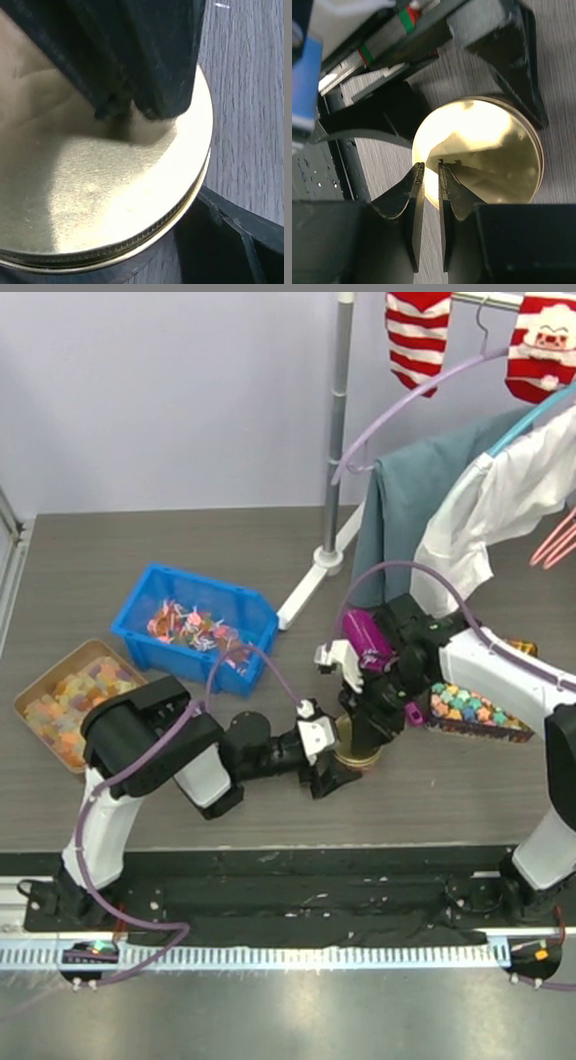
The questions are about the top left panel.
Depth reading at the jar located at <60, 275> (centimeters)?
9.2 centimetres.
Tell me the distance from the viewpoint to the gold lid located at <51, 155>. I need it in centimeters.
8.9 centimetres.
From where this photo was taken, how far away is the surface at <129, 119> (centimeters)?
9.5 centimetres.
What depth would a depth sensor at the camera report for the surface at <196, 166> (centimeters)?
9.1 centimetres.
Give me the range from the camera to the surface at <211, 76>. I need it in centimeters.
19.0 centimetres.
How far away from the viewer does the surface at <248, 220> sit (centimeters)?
10.3 centimetres.
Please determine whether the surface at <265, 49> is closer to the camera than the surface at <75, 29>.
No.
